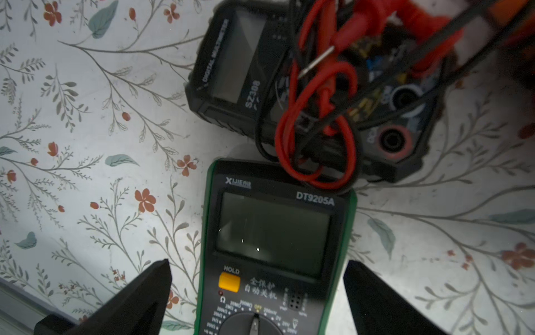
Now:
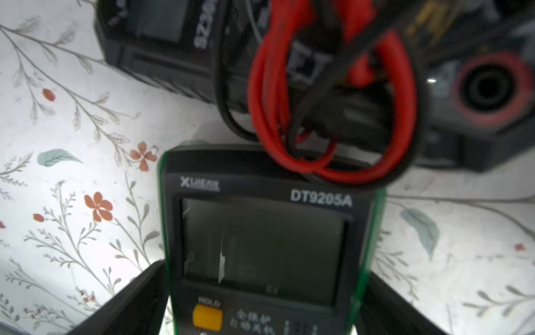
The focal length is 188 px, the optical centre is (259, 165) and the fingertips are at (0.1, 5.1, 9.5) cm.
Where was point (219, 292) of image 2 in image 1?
[239, 263]
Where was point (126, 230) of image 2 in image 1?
[163, 220]
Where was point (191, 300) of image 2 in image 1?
[219, 267]
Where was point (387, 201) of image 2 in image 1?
[357, 211]
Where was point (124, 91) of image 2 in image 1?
[181, 119]
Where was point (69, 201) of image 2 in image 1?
[122, 194]
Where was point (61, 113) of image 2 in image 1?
[132, 129]
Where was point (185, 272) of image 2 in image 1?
[217, 246]
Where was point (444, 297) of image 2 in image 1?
[401, 290]
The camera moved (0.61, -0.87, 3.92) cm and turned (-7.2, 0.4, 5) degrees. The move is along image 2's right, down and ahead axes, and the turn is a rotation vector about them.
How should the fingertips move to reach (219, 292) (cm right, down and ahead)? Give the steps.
Match in image 1: (239, 263)
Lens distortion: small
Without the rotation = (239, 263) rotated by (7.2, -0.4, -5) degrees = (246, 236)
Disparity in y = 236 - 292 = -56 px
Pixels from centre = 236 - 165 = 71 px
Depth = (focal length * move down - pixels from centre * move ahead) / disparity = (188 * (-0.87) - 71 * 3.92) / (-56) = (-163.56 - 278.32) / (-56) = -441.88 / (-56) = 7.9 cm
Right of the camera: about -1.7 cm
Down from the camera: about 5.0 cm
Offset = (right, down, depth) - fingertips = (-1.7, 5.0, 7.9) - (0.1, 5.1, 9.5) = (-1.8, -0.1, -1.6) cm
Between the fingers? yes
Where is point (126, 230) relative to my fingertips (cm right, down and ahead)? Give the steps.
Match in image 1: (163, 220)
Lens distortion: small
Without the rotation = (163, 220) rotated by (7.2, -0.4, -5) degrees = (168, 203)
Disparity in x = 168 - 126 = 42 px
Pixels from centre = 168 - 259 = -91 px
Depth = (focal length * move right - pixels from centre * move ahead) / disparity = (188 * 0.61 - (-91) * 3.92) / 42 = (114.68 - (-356.72)) / 42 = 471.4 / 42 = 11.2 cm
Right of the camera: about -7.9 cm
Down from the camera: about 3.6 cm
Offset = (right, down, depth) - fingertips = (-7.9, 3.6, 11.2) - (0.1, 5.1, 9.5) = (-8.0, -1.5, 1.7) cm
Between the fingers? no
